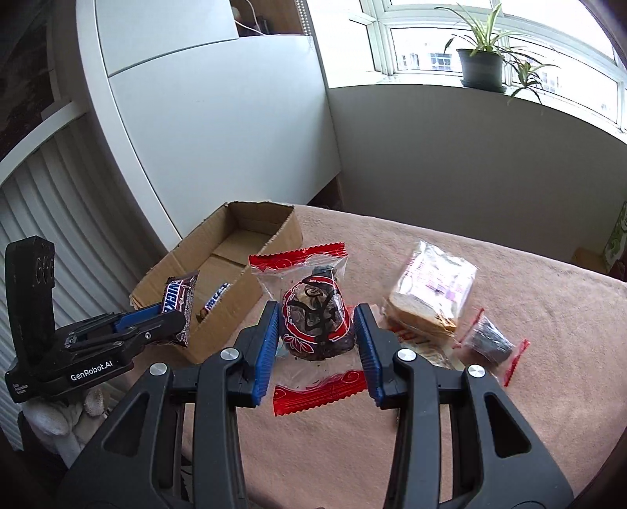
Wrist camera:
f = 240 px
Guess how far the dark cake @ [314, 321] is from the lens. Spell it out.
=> One hundred four millimetres.
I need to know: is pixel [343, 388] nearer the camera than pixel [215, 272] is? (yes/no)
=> Yes.
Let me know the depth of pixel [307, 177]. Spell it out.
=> Seven hundred fifteen millimetres.
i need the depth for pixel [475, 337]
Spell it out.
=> One hundred eighty-three millimetres.
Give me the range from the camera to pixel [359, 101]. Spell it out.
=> Six hundred fifty-one millimetres.
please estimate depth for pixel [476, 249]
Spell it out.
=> Two hundred ninety-three millimetres.
